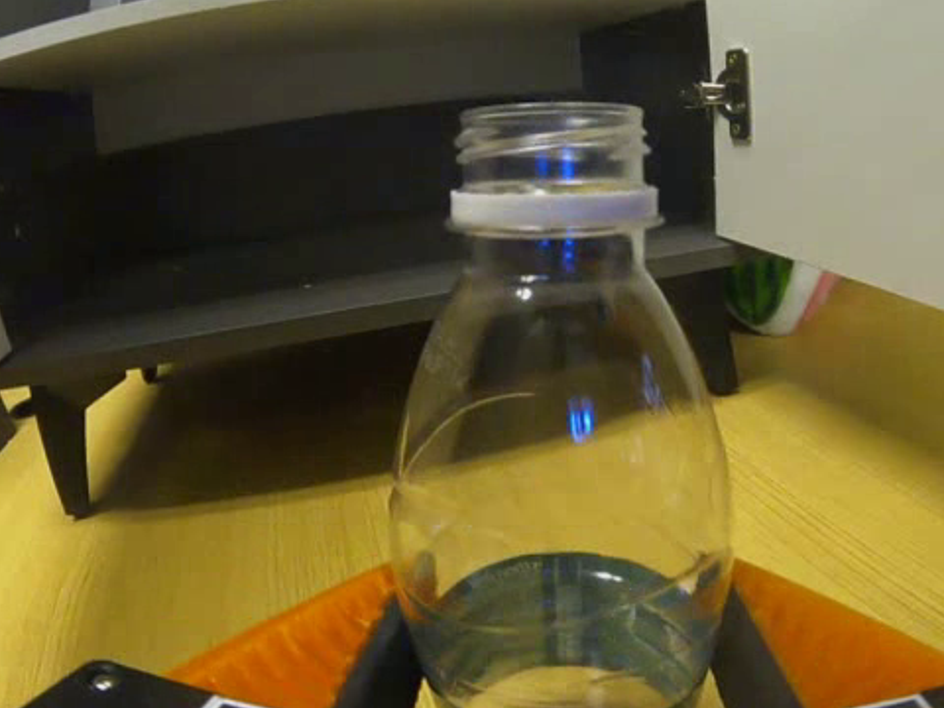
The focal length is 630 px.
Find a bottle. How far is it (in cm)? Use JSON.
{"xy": [561, 498], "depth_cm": 9.0}
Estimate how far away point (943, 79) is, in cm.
22.0
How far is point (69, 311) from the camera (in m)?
0.339
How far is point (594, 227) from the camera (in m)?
0.094
